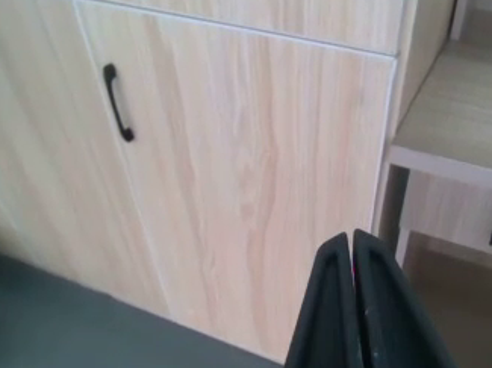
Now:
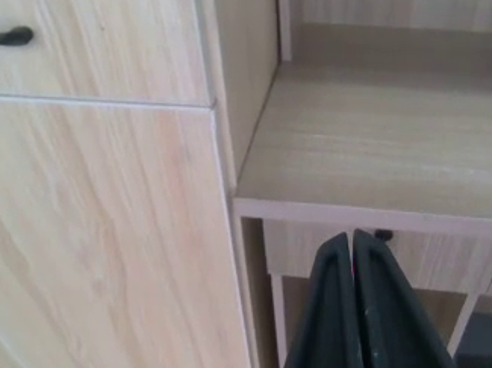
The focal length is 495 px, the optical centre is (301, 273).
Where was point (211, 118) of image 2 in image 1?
[392, 67]
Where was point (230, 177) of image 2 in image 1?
[392, 126]
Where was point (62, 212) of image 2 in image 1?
[239, 135]
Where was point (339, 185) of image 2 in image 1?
[489, 152]
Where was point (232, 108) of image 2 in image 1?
[409, 63]
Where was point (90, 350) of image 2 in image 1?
[220, 270]
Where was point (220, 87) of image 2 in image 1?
[407, 40]
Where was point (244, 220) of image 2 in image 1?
[392, 168]
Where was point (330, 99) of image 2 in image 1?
[490, 78]
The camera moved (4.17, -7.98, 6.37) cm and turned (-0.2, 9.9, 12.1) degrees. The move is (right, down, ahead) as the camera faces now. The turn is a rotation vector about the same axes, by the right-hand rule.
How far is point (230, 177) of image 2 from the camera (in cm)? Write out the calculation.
In image 1: (392, 126)
Lens distortion: small
Without the rotation = (392, 126) rotated by (0.2, -9.9, -12.1) degrees = (274, 119)
Parallax in y = 119 − 177 = -58 px
Pixels from centre = 119 − 273 = -154 px
Depth = (focal length × move down − pixels from centre × move ahead) / parallax = (495 × (-7.98) − (-154) × 6.37) / (-58) = (-3950.1 − (-980.98)) / (-58) = -2969.12 / (-58) = 51.2 cm
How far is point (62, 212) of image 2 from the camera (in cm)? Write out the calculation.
In image 1: (239, 135)
Lens distortion: small
Without the rotation = (239, 135) rotated by (0.2, -9.9, -12.1) degrees = (120, 153)
Parallax in y = 153 − 212 = -59 px
Pixels from centre = 153 − 273 = -120 px
Depth = (focal length × move down − pixels from centre × move ahead) / parallax = (495 × (-7.98) − (-120) × 6.37) / (-59) = (-3950.1 − (-764.4)) / (-59) = -3185.7 / (-59) = 54.0 cm
